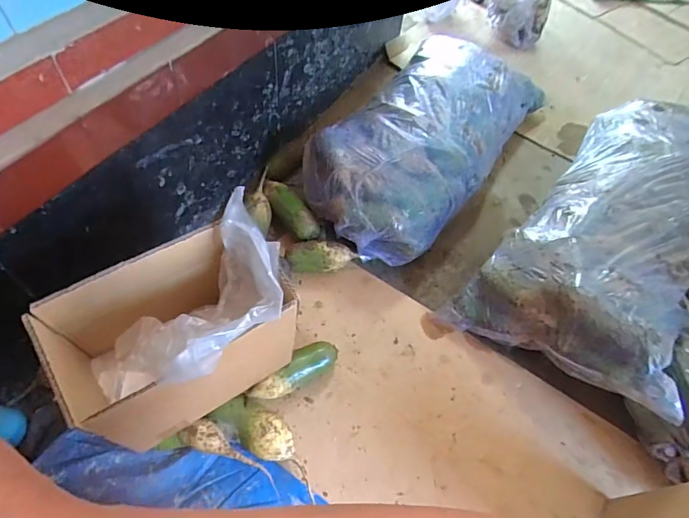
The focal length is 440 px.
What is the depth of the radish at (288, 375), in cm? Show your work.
Opposite edges: (248, 396), (335, 345)
Real size ≈ 16.9 cm
Size in the image = √((335 − 248)² + (396 − 345)²) = 101 px
Depth = focal length × real size / size in the image = 440 × 16.9 / 101 = 73.6 cm
